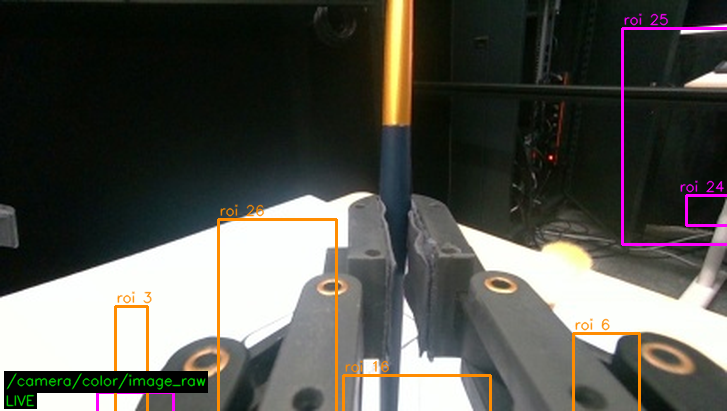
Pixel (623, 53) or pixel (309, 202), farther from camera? Pixel (623, 53).
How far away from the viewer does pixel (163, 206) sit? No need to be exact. ~939 millimeters.
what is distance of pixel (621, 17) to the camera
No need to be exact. ~1386 millimeters.
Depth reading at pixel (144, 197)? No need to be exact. ~909 millimeters.
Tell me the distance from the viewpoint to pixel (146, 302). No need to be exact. ~350 millimeters.
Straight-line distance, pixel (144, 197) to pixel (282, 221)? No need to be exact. ~590 millimeters.
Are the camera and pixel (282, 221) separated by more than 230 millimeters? Yes.
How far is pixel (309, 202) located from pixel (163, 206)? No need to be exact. ~571 millimeters.
